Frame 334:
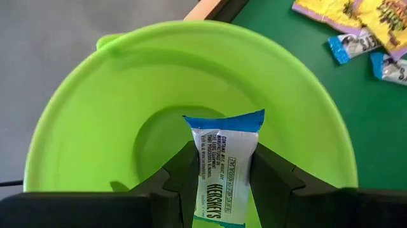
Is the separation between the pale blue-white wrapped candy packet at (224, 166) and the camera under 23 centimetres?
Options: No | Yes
Yes
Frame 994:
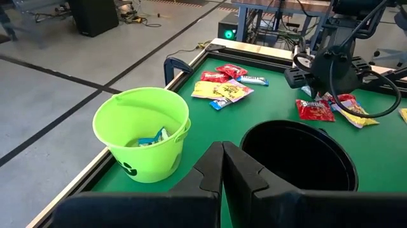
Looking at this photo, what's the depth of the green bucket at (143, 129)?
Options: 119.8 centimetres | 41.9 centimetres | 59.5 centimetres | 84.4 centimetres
41.9 centimetres
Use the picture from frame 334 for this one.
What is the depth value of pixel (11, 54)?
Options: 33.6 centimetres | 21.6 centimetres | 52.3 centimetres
52.3 centimetres
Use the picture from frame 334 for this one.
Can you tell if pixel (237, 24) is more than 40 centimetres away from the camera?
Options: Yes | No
No
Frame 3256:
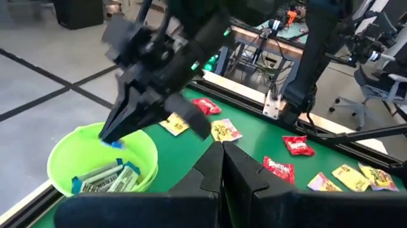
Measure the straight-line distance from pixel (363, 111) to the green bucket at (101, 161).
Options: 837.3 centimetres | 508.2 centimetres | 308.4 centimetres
308.4 centimetres
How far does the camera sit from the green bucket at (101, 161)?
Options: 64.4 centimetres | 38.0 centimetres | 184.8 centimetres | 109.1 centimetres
38.0 centimetres
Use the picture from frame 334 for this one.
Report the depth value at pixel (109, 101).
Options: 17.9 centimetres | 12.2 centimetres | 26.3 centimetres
12.2 centimetres
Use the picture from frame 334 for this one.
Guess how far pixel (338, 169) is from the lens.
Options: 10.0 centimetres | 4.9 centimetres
10.0 centimetres
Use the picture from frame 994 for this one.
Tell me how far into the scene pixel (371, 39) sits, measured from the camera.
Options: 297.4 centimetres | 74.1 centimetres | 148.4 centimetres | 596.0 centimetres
297.4 centimetres
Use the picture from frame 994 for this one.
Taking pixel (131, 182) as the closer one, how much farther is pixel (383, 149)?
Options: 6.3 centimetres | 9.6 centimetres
6.3 centimetres
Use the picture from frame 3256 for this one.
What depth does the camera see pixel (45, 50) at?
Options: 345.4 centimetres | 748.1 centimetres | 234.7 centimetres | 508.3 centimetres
234.7 centimetres
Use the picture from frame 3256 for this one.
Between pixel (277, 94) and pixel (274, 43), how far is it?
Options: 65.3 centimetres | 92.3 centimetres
92.3 centimetres
